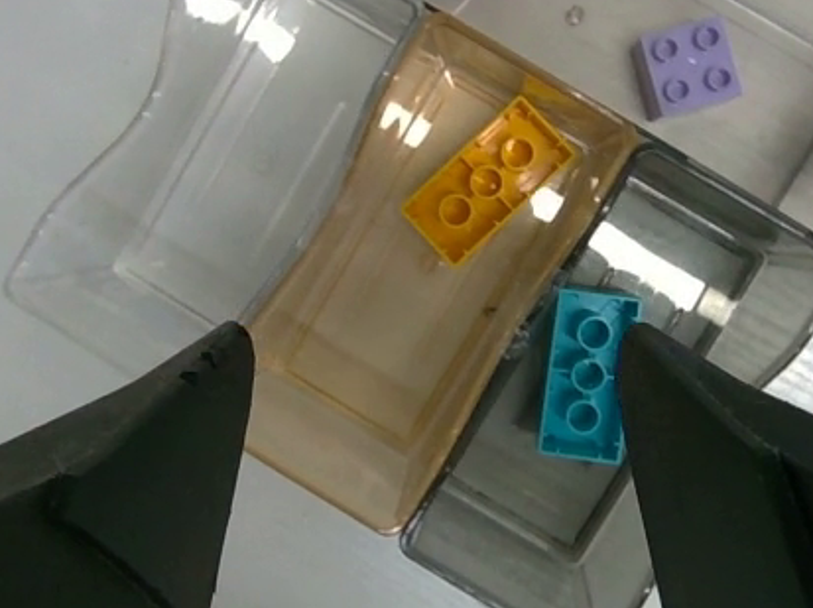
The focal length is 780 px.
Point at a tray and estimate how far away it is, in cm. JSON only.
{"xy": [99, 215], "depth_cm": 30.5}
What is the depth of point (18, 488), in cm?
7.2
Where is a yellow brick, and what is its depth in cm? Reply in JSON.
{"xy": [489, 180], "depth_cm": 30.3}
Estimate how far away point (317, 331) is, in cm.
32.1
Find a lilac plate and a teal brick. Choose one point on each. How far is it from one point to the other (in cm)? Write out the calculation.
Lilac plate: pixel (687, 67), depth ~ 29.0 cm
Teal brick: pixel (585, 372), depth ~ 29.4 cm
Gap across the image ~ 12.1 cm
Depth gap = 29.4 - 29.0 = 0.4 cm
Straight-line distance = sqrt(gap across the image**2 + depth gap**2) = sqrt(12.1**2 + 0.4**2) = 12.1 cm
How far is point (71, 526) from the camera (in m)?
0.074
